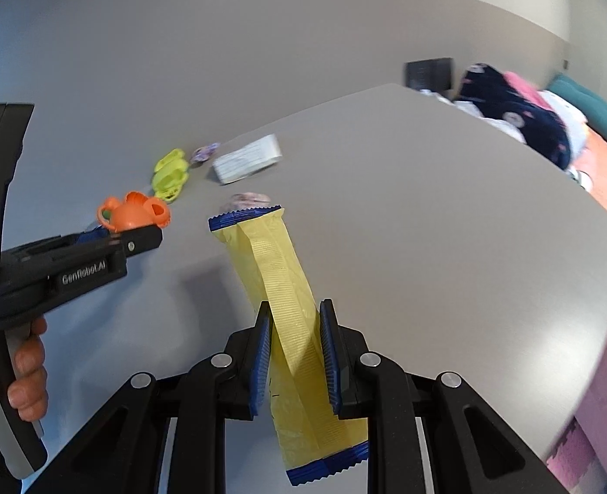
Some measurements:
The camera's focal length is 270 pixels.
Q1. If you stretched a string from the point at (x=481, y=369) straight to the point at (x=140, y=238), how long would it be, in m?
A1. Straight line: 0.246 m.

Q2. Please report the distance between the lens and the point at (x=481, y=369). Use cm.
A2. Approximately 13.3 cm.

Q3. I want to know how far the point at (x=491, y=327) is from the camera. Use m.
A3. That's 0.148 m.

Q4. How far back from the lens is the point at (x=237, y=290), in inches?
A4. The point at (x=237, y=290) sits about 8.0 in away.

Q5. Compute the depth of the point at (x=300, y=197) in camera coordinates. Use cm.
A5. About 25.9 cm from the camera.

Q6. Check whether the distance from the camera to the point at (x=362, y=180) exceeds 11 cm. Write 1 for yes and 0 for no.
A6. 1

